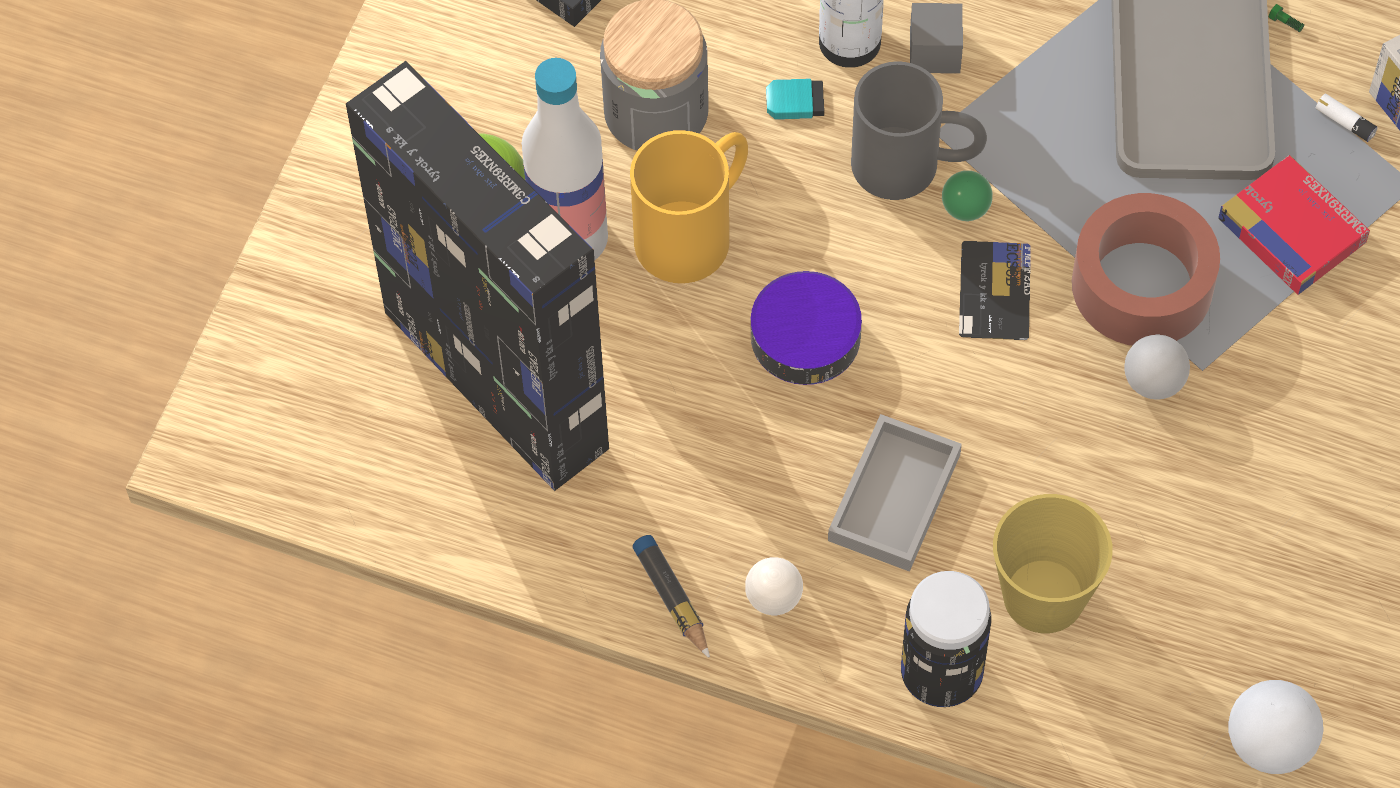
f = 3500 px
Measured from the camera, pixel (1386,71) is two hundred seventy-six centimetres away.
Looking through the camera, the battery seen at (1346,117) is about two hundred seventy-eight centimetres away.
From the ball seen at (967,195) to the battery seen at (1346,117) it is thirty-two centimetres.
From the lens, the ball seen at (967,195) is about two hundred seventy-two centimetres away.
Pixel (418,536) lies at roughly two hundred sixty-three centimetres from the camera.
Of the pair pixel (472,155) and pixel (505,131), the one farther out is pixel (505,131).
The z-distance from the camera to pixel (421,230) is two hundred fifty centimetres.
